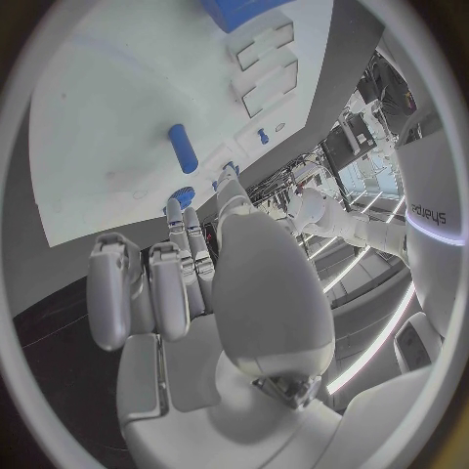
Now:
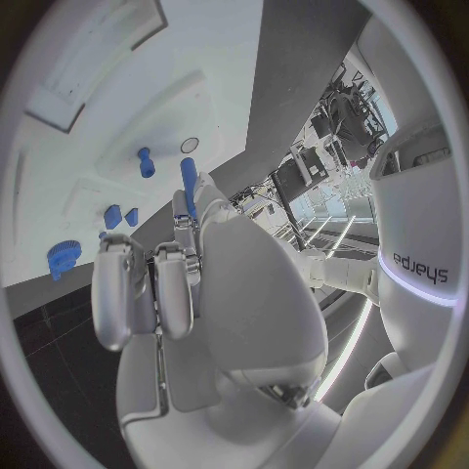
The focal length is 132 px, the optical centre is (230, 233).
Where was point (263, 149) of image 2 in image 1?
[316, 124]
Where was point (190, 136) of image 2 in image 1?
[281, 122]
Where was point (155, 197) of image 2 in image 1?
[248, 159]
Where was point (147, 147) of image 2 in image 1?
[263, 128]
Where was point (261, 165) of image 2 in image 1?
[313, 136]
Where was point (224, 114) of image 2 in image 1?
[297, 109]
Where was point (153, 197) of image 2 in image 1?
[247, 159]
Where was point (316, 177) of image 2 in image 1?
[364, 146]
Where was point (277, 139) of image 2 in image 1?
[326, 116]
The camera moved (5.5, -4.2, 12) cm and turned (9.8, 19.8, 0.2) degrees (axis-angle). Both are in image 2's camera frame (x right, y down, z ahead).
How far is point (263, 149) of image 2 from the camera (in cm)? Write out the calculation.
In image 1: (316, 124)
Lens distortion: too large to triangulate
Depth ≈ 27.9 cm
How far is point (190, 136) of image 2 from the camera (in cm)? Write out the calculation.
In image 1: (281, 122)
Lens distortion: too large to triangulate
Depth ≈ 12.3 cm
